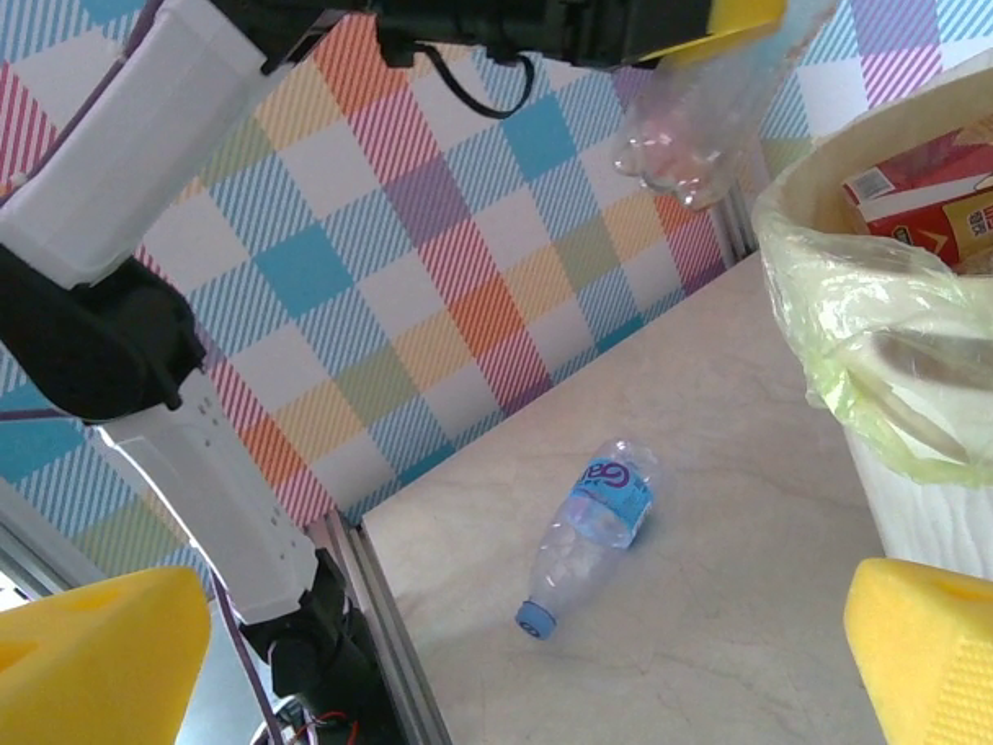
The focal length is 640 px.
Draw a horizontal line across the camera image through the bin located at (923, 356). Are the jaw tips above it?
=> no
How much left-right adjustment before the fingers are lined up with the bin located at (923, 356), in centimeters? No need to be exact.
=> 15 centimeters right
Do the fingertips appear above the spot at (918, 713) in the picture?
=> yes
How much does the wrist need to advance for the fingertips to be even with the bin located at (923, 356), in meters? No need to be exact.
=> around 0.15 meters
